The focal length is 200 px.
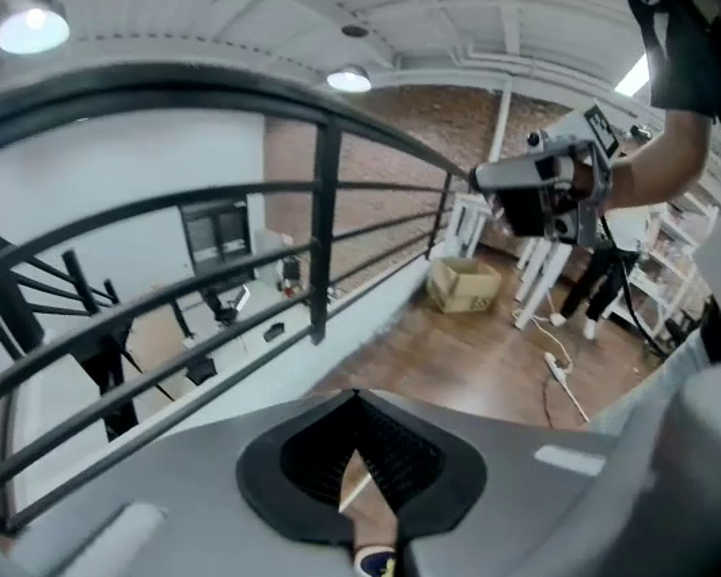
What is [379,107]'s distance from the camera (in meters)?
2.797

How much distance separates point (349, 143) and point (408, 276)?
3225 millimetres

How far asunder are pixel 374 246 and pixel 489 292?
294.9 cm

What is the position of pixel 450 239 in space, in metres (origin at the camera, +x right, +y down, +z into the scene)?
(0.617, -0.339, 1.343)

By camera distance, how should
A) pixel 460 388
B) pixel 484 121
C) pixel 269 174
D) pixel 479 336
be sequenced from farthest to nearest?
pixel 269 174, pixel 484 121, pixel 479 336, pixel 460 388

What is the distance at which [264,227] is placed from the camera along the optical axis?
18.807 feet

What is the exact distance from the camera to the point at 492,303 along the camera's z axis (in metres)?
1.433

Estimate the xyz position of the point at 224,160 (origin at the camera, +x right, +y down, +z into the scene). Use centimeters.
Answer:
(-320.4, -309.2, 390.5)

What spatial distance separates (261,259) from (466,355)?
3.384ft

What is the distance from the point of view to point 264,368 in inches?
26.13

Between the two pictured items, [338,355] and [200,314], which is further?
[200,314]

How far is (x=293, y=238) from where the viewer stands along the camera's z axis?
16.807 feet

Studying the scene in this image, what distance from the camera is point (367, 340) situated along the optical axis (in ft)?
3.305

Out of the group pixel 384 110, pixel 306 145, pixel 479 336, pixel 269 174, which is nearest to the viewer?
pixel 479 336

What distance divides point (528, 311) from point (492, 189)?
138.2 cm

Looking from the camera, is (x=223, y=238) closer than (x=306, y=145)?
No

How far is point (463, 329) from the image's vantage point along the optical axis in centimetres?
114.9

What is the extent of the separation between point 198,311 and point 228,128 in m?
4.696

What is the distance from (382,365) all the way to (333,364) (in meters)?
0.219

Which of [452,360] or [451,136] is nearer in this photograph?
[452,360]

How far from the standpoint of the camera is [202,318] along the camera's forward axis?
14.631 ft

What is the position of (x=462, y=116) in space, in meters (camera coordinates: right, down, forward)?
(1.405, -2.361, 2.185)

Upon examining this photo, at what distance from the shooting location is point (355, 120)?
1.619 ft
